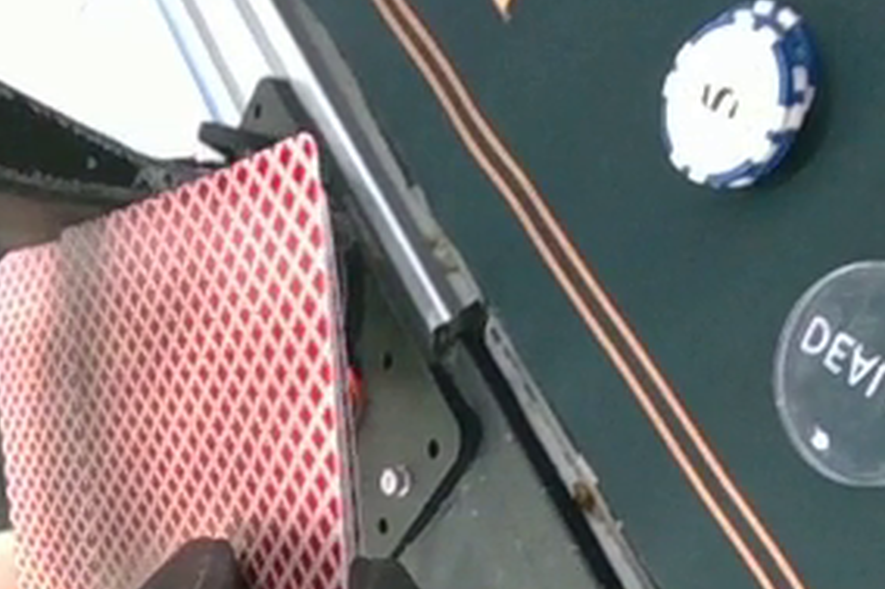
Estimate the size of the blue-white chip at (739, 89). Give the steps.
Physical span: about 4.5 cm
Endpoints: (695, 178), (781, 5)
Span in pixels = sqrt((781 - 695)^2 + (178 - 5)^2) = 193 px
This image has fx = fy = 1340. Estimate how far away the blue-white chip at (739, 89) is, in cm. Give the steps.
Depth = focal length * physical span / span in pixels = 1340 * 4.5 / 193 = 31.2 cm
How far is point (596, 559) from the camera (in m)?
0.385
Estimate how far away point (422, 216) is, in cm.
45.8
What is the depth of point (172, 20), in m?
0.634
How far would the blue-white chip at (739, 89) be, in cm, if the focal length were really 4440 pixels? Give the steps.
Depth = focal length * physical span / span in pixels = 4440 * 4.5 / 193 = 103.5 cm
